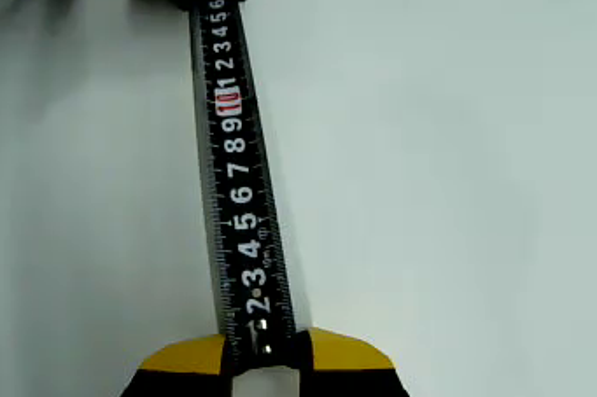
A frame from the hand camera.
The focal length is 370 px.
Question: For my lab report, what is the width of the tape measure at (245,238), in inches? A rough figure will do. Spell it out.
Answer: one inch

